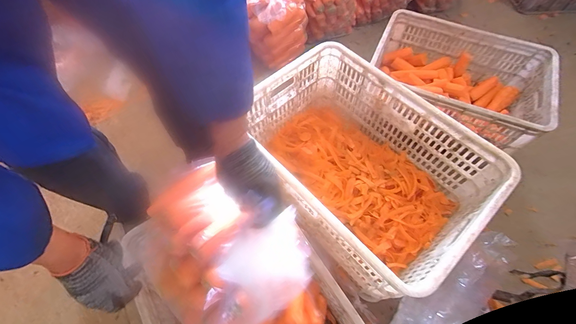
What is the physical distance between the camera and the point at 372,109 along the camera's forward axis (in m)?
0.886

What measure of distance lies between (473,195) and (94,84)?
1.348m

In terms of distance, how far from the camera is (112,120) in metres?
1.073

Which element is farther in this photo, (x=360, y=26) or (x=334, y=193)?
(x=360, y=26)

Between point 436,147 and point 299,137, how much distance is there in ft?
1.390

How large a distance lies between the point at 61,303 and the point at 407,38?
4.761ft

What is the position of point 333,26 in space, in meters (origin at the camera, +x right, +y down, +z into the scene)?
(0.193, -0.570, 1.162)

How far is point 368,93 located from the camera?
33.54 inches

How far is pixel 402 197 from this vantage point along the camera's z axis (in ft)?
2.735

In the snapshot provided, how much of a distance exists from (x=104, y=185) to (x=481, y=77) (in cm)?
132.5

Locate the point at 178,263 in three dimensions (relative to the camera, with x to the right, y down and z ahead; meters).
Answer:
(-0.195, 0.181, 0.497)

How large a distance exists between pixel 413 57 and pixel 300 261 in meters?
1.000

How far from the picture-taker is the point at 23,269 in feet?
2.790

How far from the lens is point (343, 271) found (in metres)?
0.801

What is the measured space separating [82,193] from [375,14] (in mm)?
1350

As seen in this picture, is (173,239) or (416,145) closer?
(173,239)

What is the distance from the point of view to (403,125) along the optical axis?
81.4 cm

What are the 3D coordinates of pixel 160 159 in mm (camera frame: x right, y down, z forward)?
(-500, -10, 1083)

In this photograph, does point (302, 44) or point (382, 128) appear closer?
point (382, 128)

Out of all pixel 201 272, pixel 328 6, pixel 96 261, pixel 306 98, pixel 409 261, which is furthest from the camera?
pixel 328 6

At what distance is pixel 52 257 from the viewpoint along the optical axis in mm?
369

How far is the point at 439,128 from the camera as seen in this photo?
73.7cm

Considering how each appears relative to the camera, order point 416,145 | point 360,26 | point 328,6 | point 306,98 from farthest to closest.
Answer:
point 360,26, point 328,6, point 306,98, point 416,145
